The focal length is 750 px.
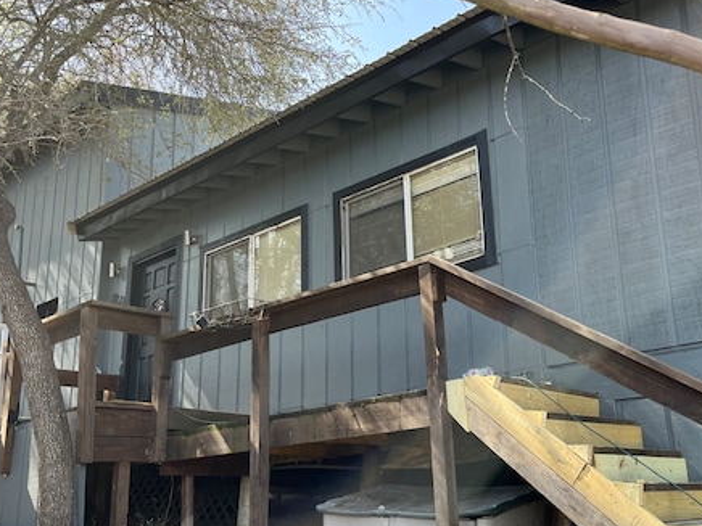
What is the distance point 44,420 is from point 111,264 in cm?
406

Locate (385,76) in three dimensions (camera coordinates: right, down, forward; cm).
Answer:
(26, -137, 562)

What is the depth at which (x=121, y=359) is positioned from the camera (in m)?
8.88

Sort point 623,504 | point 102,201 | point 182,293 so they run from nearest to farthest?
1. point 623,504
2. point 182,293
3. point 102,201

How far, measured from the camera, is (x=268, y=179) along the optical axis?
723 centimetres

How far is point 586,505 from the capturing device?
300 cm

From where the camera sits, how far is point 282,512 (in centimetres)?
664

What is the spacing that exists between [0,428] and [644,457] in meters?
5.50

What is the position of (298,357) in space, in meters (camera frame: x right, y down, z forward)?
(-0.44, 0.82, 6.51)

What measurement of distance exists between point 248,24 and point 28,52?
5.59ft

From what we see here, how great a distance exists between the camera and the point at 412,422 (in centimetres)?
388

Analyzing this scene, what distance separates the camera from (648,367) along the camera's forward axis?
111 inches

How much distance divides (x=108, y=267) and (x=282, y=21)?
13.7 ft

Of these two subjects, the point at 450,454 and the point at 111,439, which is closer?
the point at 450,454

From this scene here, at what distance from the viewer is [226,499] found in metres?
6.80

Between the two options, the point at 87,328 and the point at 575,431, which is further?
the point at 87,328

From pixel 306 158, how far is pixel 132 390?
373 cm

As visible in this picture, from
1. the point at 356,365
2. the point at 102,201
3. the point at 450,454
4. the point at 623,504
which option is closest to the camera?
the point at 623,504

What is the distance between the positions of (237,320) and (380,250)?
1.61 m

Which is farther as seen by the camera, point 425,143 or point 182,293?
point 182,293

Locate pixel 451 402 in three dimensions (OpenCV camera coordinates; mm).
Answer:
(492, 684, 3628)

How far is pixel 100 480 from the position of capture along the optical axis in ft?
21.6

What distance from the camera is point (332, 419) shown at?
433 cm
